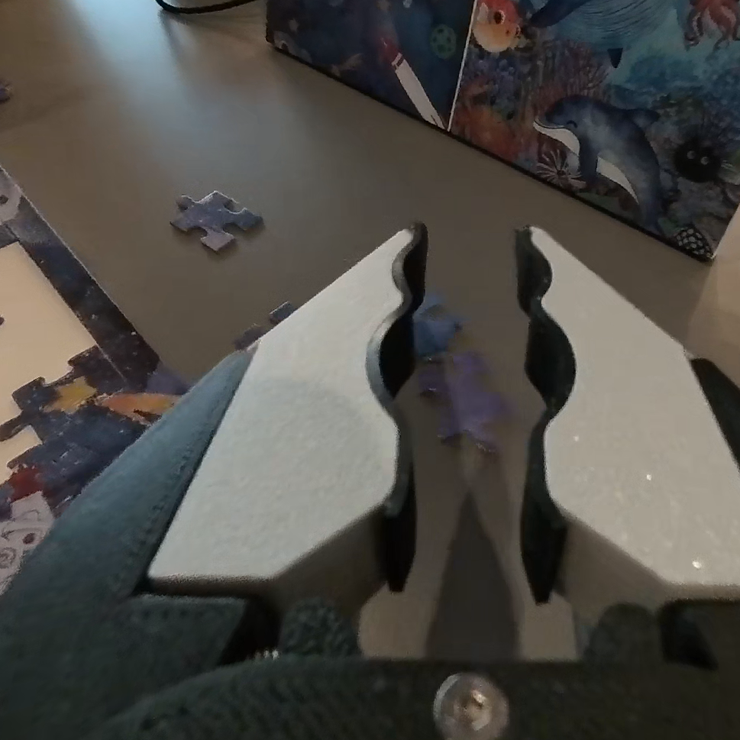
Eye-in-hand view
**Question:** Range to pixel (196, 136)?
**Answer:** 13.1 inches

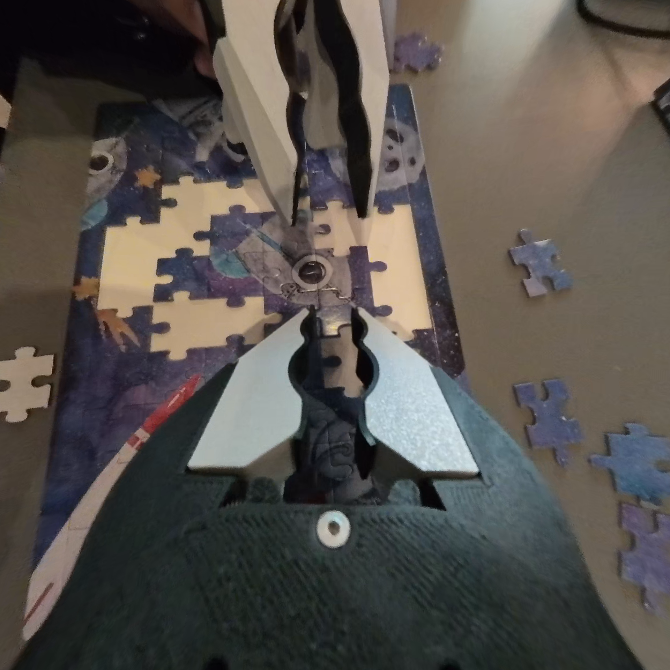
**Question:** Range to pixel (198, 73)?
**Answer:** 7.9 inches

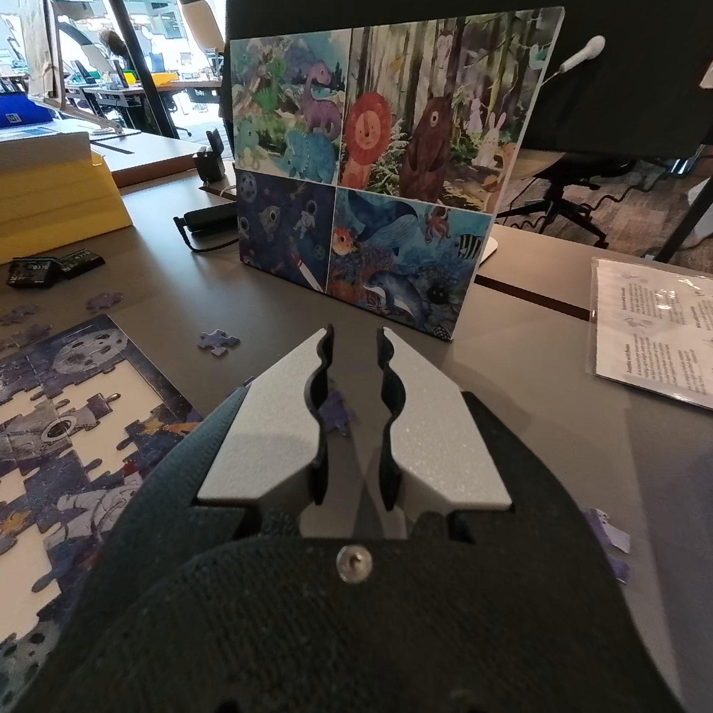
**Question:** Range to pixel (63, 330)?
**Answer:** 12.5 inches

